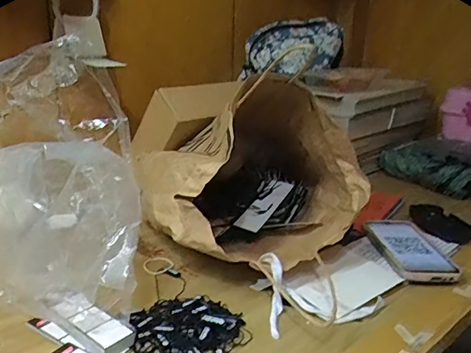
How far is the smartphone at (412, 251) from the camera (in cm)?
62.6
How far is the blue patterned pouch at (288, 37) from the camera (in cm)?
95.0
